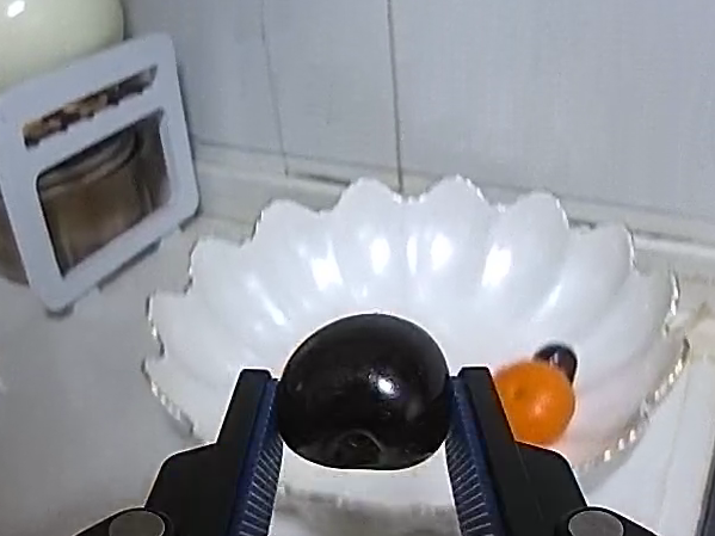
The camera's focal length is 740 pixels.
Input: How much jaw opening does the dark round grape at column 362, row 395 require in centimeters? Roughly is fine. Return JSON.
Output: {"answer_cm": 3}
